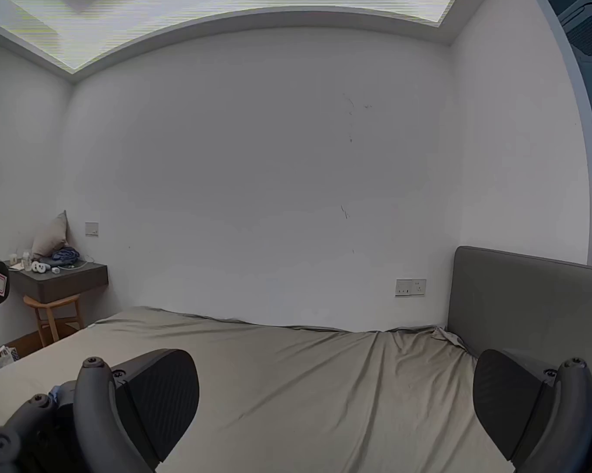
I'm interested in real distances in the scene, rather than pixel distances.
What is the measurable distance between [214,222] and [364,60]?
1.303 meters

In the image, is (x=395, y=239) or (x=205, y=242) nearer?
(x=395, y=239)

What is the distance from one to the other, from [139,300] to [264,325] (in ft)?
2.973

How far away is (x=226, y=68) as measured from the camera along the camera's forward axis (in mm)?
1312

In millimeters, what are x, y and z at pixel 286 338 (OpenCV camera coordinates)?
(-62, 515, 1193)

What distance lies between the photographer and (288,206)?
130.2cm

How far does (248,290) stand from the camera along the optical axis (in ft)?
4.436

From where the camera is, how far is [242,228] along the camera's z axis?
4.392ft

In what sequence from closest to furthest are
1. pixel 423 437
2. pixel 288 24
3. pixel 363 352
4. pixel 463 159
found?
pixel 423 437, pixel 363 352, pixel 463 159, pixel 288 24

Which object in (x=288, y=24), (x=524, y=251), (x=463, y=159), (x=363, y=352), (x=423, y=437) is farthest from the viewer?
(x=288, y=24)

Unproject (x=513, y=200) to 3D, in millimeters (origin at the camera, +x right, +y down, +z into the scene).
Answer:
(888, -155, 743)

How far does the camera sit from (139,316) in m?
1.264

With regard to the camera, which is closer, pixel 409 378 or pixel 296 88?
pixel 409 378

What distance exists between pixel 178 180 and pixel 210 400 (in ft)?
3.881

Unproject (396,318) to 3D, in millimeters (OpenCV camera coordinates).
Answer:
(551, 466, 1255)

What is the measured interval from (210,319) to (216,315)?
0.159 feet

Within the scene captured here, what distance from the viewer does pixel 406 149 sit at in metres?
1.206

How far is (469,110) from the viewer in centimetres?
103.9

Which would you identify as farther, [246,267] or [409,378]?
[246,267]

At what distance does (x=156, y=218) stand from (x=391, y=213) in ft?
4.574

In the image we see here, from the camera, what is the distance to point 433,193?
1.196 metres

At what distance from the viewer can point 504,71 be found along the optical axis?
0.673 m

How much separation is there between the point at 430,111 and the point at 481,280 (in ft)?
3.241
